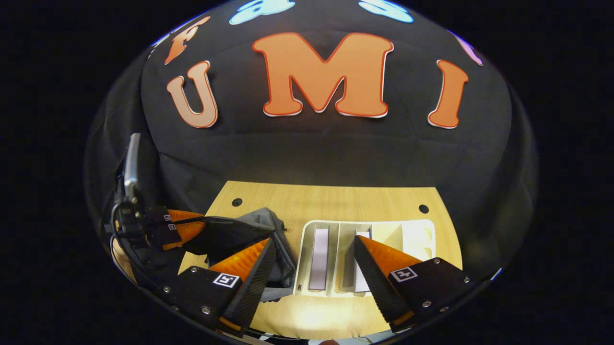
- What is the direct line distance between the point at (422, 239) and the spot at pixel (392, 113)?
- 39.3 centimetres
- If I'm looking through this camera, how far away is the spot at pixel (286, 193)?
- 67.8 centimetres
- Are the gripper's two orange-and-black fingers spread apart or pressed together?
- Spread apart
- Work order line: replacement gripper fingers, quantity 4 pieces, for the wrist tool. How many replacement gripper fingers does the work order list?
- The work order lists 4 pieces.
- how far away is the spot at pixel (361, 193) from the camera in this shot
- 63.3 centimetres
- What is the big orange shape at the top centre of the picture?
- A letter M
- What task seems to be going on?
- Handling items in a white tray
- Which is the more faraway one, the point at (422, 239) or the spot at pixel (430, 217)?
- The spot at pixel (430, 217)
